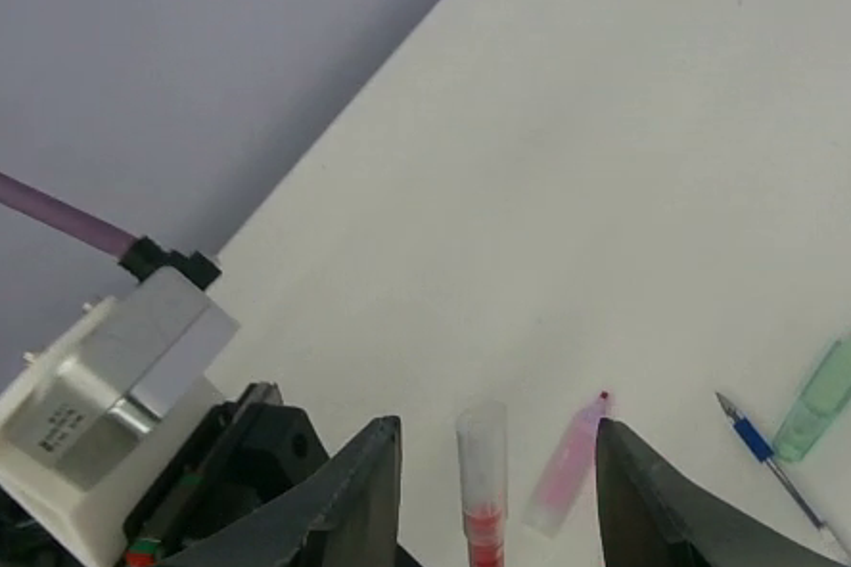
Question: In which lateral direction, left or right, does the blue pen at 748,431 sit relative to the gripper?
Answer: right

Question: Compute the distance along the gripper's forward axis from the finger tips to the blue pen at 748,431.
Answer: around 7.0 inches

